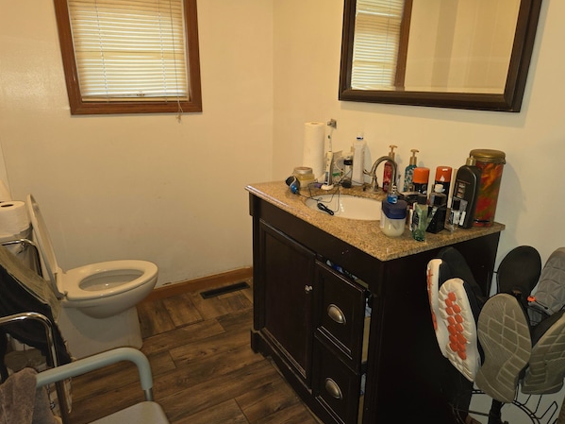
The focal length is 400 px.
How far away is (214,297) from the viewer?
268cm

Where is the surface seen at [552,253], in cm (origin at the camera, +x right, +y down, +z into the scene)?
(82, 13, 122)

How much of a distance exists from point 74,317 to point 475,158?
1.93 m

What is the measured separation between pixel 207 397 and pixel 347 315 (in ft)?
2.90

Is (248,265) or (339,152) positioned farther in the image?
(248,265)

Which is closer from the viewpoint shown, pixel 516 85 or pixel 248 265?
pixel 516 85

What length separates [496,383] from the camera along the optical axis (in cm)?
102

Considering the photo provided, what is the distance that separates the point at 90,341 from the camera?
2042mm

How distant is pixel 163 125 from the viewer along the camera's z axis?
7.82ft

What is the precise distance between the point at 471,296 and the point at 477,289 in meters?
0.21

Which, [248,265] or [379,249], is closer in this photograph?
[379,249]

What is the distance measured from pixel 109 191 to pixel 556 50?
7.14ft

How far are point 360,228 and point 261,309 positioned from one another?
2.91 ft

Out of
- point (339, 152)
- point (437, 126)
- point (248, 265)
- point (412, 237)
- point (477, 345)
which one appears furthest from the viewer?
point (248, 265)

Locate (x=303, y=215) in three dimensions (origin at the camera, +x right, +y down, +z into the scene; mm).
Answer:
(76, 14, 1474)

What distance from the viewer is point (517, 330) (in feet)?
3.02

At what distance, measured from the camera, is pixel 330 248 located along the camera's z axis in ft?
4.60

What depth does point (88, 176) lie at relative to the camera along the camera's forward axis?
2.25 metres

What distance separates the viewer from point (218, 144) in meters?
2.58

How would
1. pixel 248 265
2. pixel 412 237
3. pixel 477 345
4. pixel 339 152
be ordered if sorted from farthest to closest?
pixel 248 265, pixel 339 152, pixel 412 237, pixel 477 345

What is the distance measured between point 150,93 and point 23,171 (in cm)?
80

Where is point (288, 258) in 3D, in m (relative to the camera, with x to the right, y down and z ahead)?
(0.02, 0.20, 1.69)

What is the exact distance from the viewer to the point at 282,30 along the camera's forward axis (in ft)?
8.04
